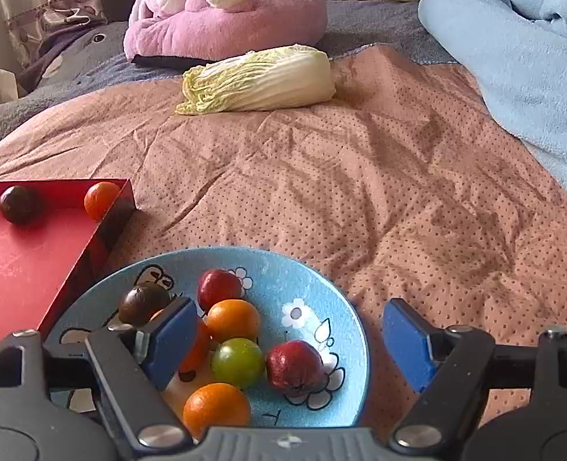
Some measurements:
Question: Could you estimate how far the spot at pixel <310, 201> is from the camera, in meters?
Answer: 0.372

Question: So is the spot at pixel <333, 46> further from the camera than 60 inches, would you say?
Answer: no

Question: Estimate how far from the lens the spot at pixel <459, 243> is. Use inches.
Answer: 12.2

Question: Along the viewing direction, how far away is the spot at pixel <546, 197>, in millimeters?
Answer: 353

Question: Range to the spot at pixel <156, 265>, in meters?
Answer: 0.312

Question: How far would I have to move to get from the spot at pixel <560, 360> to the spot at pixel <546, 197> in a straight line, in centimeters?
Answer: 33.6

